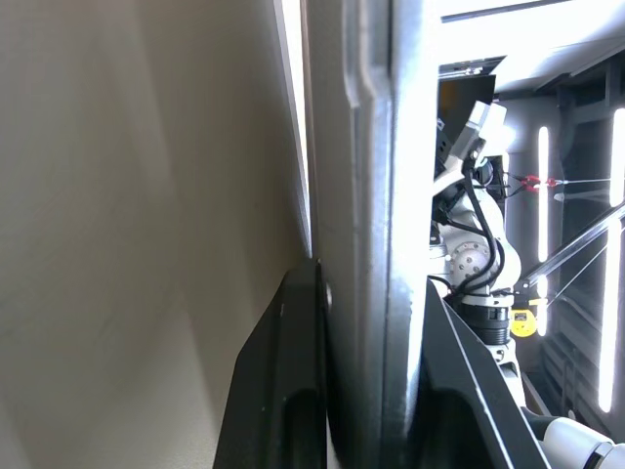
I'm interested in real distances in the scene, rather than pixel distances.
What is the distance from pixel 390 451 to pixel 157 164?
7.9 centimetres

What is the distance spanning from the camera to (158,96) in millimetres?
97

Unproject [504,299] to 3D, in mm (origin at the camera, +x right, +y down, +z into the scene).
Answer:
(200, 70, 403)

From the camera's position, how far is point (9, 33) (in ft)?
0.254

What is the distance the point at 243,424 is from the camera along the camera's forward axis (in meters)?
0.058

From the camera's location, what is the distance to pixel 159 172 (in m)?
0.093

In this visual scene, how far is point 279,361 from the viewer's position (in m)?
0.062

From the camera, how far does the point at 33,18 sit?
0.271ft

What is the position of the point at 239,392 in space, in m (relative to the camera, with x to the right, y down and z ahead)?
(-0.012, 0.026, 0.062)

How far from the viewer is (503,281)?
0.402 meters

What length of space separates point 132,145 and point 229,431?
0.066 metres

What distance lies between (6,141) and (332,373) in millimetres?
76

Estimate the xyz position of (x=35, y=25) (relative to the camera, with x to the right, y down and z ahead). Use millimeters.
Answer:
(-60, -45, 82)

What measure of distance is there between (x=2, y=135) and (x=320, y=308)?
7.0 cm

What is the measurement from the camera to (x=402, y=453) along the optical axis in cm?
6.3

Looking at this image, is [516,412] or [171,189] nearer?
[516,412]

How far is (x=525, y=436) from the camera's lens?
5.8 cm

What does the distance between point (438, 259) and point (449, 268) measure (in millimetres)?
16
